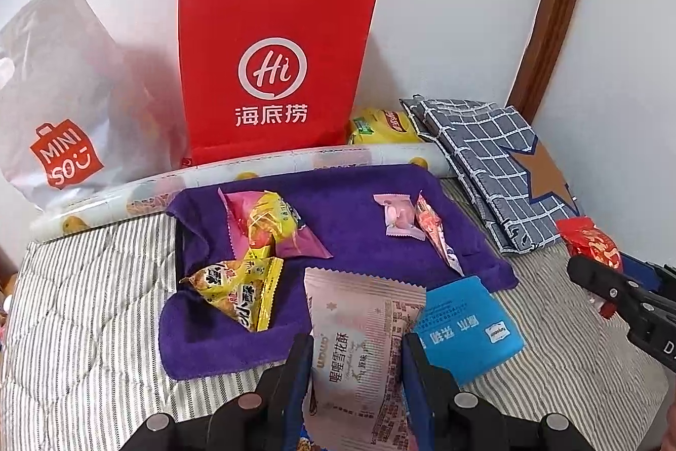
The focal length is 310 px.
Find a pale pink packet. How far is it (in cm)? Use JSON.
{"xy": [399, 211], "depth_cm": 37.2}
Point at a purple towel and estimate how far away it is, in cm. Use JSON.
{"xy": [202, 341], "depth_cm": 21.7}
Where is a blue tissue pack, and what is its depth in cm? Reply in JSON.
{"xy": [467, 332], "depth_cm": 23.7}
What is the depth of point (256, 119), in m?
0.36
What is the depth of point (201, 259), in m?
0.29
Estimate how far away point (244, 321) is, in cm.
25.5
